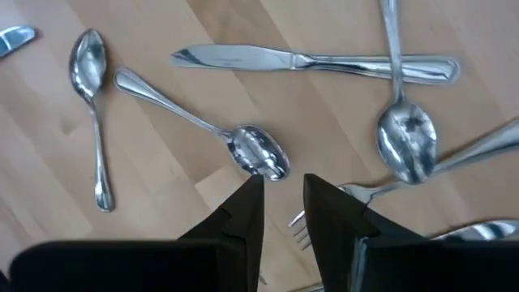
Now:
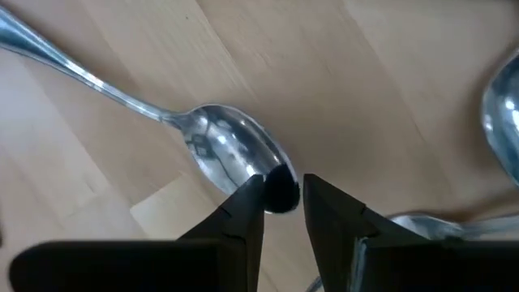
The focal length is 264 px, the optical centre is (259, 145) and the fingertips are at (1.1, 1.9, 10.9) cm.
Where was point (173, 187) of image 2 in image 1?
[220, 172]
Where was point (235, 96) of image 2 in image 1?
[255, 121]
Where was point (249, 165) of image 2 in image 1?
[263, 159]
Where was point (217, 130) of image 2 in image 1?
[247, 140]
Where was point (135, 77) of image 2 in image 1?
[200, 109]
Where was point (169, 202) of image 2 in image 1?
[217, 180]
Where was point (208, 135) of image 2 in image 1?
[241, 143]
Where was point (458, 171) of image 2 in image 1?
[371, 162]
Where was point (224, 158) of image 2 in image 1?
[249, 155]
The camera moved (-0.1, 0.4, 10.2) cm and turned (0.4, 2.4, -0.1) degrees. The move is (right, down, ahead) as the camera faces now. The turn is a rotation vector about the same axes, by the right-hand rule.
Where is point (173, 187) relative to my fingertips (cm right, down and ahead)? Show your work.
Same point in image 1: (220, 172)
Lens distortion: small
With the camera's turn undone = (220, 172) rotated by (-0.4, -2.4, 0.1) degrees = (209, 174)
Disparity in x = 209 - 173 = 36 px
Pixels from centre = 209 - 259 = -50 px
Depth = (focal length · move right - pixels from centre · move ahead) / disparity = (264 · (-0.1) - (-50) · 10.2) / 36 = (-26.4 - (-510)) / 36 = 483.6 / 36 = 13.4 cm
Right of the camera = (x - centre x) · depth / focal length = (173 - 259) · 13.4 / 264 = -4.4 cm
Down from the camera = (y - centre y) · depth / focal length = (187 - 145) · 13.4 / 264 = 2.1 cm
Offset = (right, down, depth) - fingertips = (-4.4, 2.1, 13.4) - (1.1, 1.9, 10.9) = (-5.5, 0.2, 2.5) cm
Is that point where the fingertips would close? no
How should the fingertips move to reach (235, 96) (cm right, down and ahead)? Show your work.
Same point in image 1: (255, 121)
Lens distortion: small
With the camera's turn undone = (255, 121) rotated by (-0.4, -2.4, 0.1) degrees = (244, 123)
Disparity in y = 123 - 96 = 27 px
Pixels from centre = 123 - 145 = -22 px
Depth = (focal length · move down - pixels from centre · move ahead) / disparity = (264 · 0.4 - (-22) · 10.2) / 27 = (105.6 - (-224.4)) / 27 = 330 / 27 = 12.2 cm
Right of the camera = (x - centre x) · depth / focal length = (235 - 259) · 12.2 / 264 = -1.1 cm
Down from the camera = (y - centre y) · depth / focal length = (96 - 145) · 12.2 / 264 = -2.3 cm
Offset = (right, down, depth) - fingertips = (-1.1, -2.3, 12.2) - (1.1, 1.9, 10.9) = (-2.2, -4.2, 1.3) cm
Is that point where the fingertips would close? no
